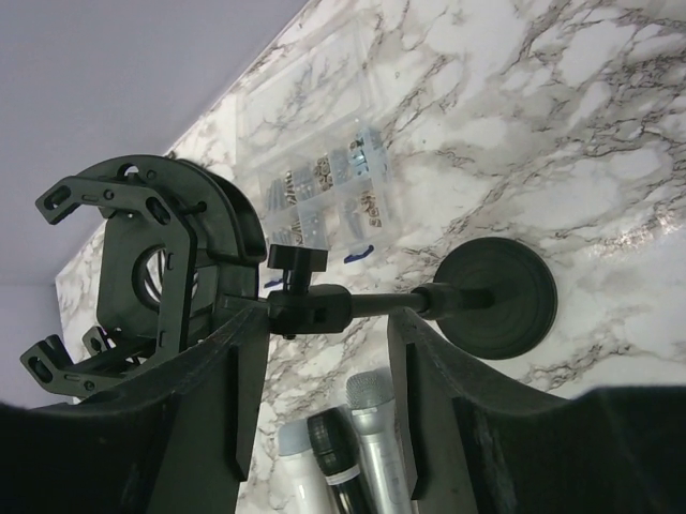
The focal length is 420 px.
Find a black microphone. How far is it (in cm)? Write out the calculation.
Location: (332, 439)
Edges: (322, 470), (356, 460)
Apparent size = sqrt((356 - 322)**2 + (470 - 460)**2) = 35 px
Actual size ~ 3.7 cm
Depth = focal length * actual size / apparent size = 420 * 3.7 / 35 = 44.4 cm
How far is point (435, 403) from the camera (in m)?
0.075
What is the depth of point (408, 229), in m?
0.435
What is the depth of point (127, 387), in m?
0.077
